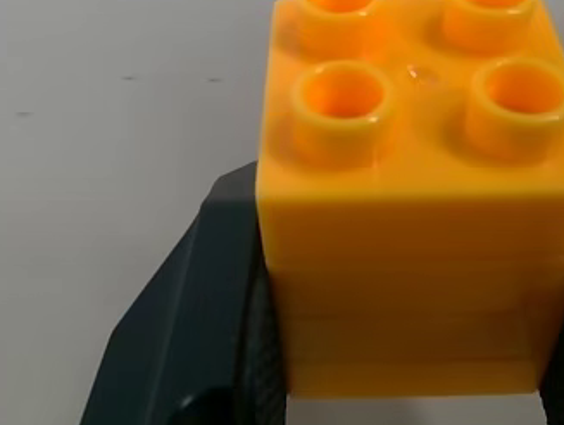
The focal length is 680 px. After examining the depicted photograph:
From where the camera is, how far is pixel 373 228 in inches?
2.57

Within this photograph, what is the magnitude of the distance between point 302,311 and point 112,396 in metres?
0.02

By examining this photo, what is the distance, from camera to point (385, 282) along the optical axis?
0.232 feet

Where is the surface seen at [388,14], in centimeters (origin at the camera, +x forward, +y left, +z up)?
(8.1, -1.3, 2.4)

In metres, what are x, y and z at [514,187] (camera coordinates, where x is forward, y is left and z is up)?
(0.061, -0.022, 0.002)

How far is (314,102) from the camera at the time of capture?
6.9 centimetres

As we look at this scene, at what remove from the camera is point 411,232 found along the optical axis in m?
0.07

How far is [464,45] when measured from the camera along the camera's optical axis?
0.07m

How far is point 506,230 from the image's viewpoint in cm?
6.4

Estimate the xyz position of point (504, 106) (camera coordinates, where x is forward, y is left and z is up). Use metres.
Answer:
(0.069, -0.023, 0.011)

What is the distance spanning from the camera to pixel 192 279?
0.222 ft

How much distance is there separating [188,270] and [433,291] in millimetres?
25

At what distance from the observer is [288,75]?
0.07m

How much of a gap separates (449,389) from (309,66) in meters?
0.04

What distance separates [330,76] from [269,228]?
0.66 inches

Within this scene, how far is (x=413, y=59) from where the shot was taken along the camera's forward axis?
7.5 centimetres
